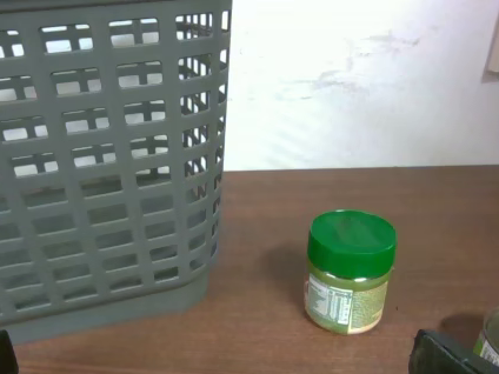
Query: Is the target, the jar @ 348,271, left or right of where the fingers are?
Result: right
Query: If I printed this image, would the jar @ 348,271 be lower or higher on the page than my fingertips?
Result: higher
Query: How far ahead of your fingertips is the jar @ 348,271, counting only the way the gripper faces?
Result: about 169 mm
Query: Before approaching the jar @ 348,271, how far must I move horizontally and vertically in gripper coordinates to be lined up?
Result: right: 98 mm, down: 88 mm
